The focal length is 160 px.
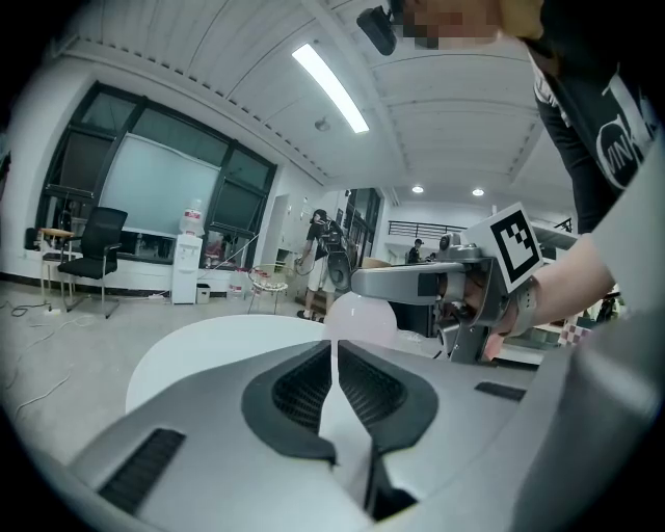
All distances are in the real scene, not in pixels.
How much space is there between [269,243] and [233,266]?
82.3 cm

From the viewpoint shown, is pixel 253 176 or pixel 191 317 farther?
pixel 253 176

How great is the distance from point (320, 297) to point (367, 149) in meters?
2.64

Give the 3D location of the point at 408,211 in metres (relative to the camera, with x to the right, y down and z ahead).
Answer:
(3.576, -2.529, 6.742)

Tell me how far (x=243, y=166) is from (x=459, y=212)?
789.3 centimetres

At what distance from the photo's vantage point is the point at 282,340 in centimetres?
39.6

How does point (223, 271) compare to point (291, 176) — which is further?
point (291, 176)

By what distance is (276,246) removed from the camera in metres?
2.33

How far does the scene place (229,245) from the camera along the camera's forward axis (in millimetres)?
2382

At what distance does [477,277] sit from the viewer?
0.362ft

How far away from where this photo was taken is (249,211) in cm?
254.8

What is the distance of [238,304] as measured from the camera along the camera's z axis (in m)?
1.98

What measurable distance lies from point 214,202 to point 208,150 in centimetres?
86.2

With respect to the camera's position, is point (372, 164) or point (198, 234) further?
point (372, 164)

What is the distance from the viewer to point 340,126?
183.7cm

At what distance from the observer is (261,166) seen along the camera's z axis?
2.53 meters

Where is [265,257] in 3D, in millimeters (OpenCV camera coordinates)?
(-1107, -132, 2465)
